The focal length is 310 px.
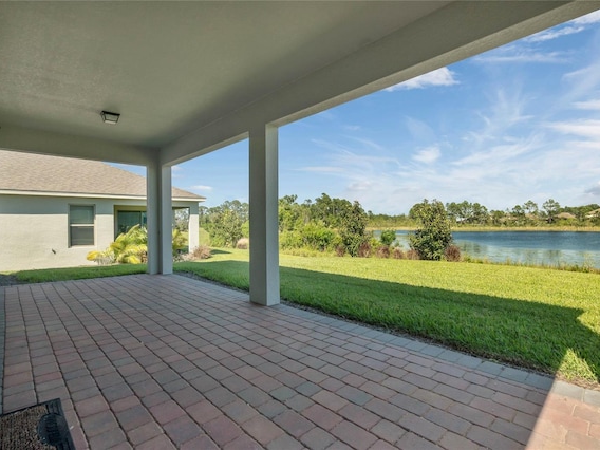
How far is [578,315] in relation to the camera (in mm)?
3745

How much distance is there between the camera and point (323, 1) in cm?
242

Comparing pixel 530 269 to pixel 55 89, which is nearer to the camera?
pixel 55 89

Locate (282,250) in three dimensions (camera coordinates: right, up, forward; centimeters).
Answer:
(-73, -115, 1366)

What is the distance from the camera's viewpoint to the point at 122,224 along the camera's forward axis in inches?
475

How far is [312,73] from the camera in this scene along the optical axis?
3.63 meters

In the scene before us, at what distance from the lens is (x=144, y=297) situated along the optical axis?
529 cm

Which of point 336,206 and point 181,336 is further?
point 336,206

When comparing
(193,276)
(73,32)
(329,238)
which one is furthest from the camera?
(329,238)

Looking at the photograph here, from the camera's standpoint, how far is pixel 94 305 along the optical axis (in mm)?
4856

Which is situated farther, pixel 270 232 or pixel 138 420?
pixel 270 232

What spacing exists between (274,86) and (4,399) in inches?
155

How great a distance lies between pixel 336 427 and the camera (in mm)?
1810

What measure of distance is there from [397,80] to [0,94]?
17.3 ft

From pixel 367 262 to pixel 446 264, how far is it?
2.30 meters

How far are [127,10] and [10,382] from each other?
308cm

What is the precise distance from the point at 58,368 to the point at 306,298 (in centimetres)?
308

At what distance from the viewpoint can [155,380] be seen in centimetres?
245

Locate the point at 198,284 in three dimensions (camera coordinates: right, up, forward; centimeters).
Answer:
(-202, -120, 626)

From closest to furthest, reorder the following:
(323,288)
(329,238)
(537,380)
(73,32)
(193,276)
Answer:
(537,380) → (73,32) → (323,288) → (193,276) → (329,238)

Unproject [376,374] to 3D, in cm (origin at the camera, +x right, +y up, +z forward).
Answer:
(63, -121, 246)

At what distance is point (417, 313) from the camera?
3.96 m

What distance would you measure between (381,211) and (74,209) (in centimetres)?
1090
